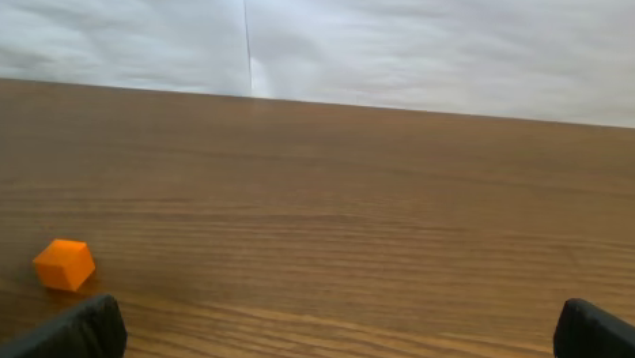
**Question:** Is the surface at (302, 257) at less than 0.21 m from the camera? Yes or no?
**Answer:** No

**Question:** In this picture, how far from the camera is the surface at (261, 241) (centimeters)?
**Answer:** 38.7 cm

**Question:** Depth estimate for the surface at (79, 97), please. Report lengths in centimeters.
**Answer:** 66.5 cm

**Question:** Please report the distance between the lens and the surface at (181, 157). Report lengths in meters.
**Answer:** 0.515 m

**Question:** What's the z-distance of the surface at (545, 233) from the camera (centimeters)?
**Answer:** 39.0 cm

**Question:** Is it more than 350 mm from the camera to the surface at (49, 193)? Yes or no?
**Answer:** Yes

